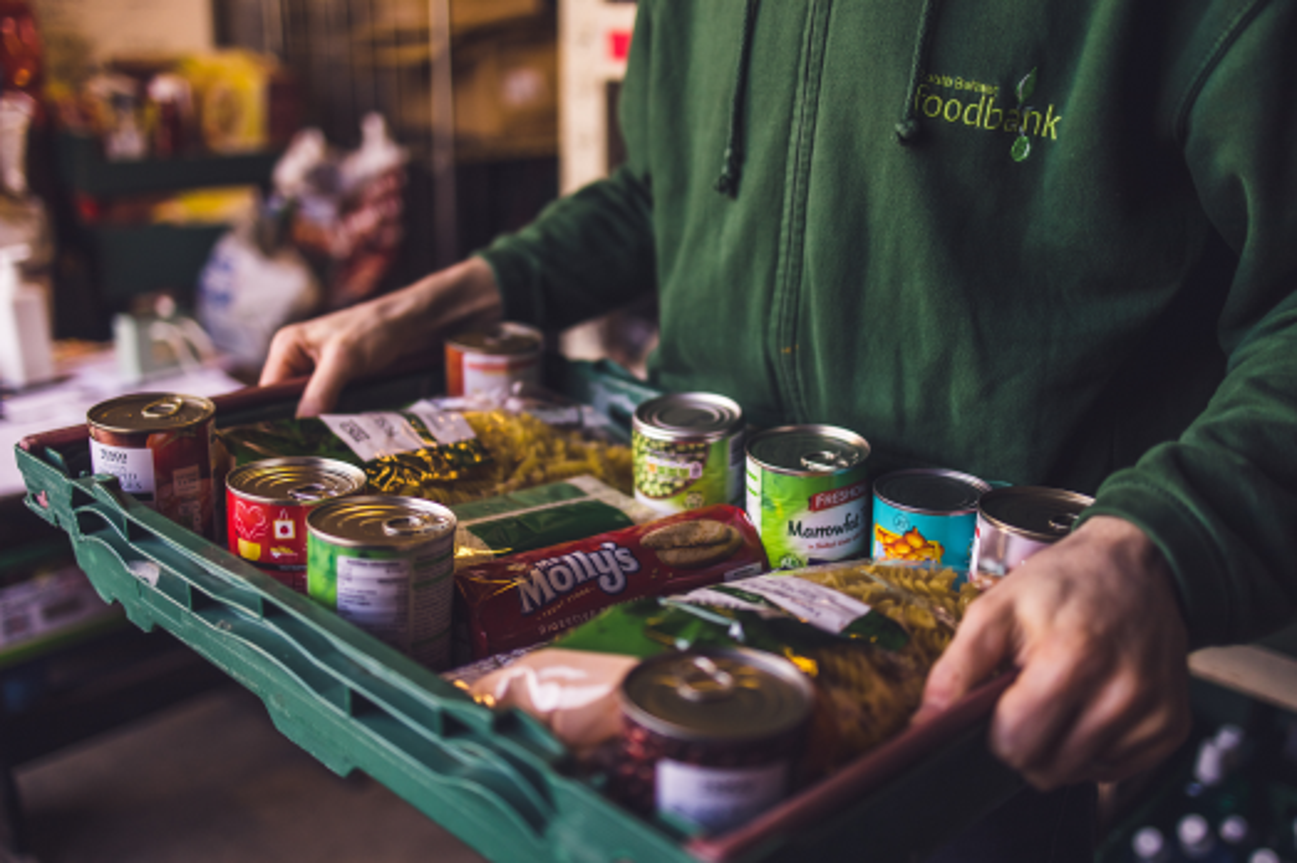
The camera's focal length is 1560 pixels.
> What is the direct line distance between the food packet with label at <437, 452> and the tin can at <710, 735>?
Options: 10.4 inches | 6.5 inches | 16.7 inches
16.7 inches
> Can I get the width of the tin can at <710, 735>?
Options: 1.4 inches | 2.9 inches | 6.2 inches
2.9 inches
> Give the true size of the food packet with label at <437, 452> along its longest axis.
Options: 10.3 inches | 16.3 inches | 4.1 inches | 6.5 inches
10.3 inches
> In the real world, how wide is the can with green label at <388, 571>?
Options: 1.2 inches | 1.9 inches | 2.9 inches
2.9 inches
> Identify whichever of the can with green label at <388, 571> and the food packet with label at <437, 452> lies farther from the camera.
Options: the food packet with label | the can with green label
the food packet with label
